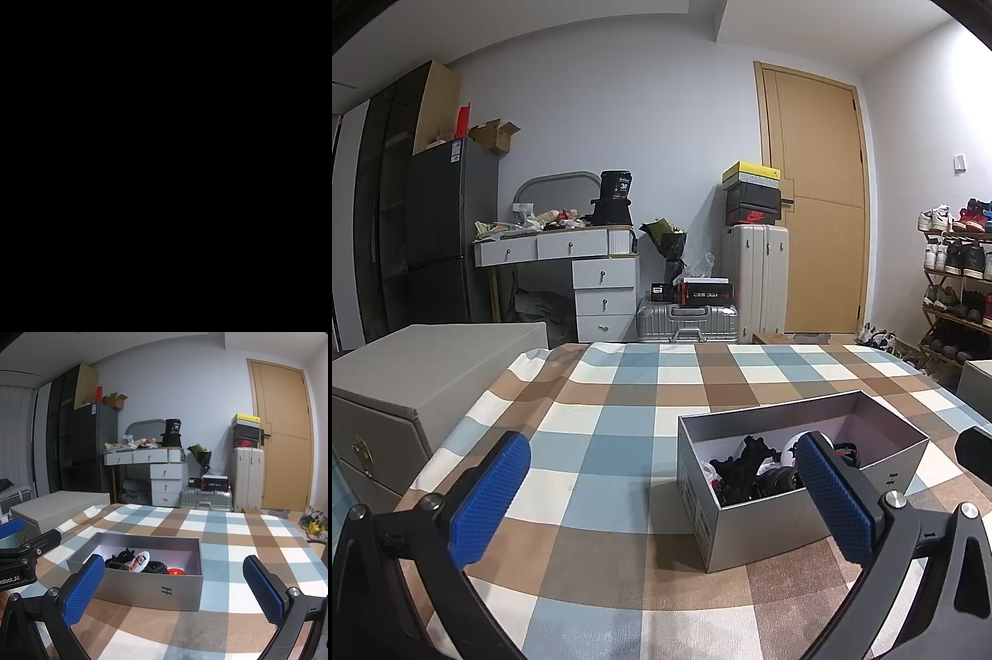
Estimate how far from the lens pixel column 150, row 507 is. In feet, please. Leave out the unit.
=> 2.1
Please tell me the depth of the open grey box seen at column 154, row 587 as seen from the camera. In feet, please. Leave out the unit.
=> 0.6
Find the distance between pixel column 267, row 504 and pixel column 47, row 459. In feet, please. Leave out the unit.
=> 11.4
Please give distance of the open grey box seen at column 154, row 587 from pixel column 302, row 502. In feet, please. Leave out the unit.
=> 8.0
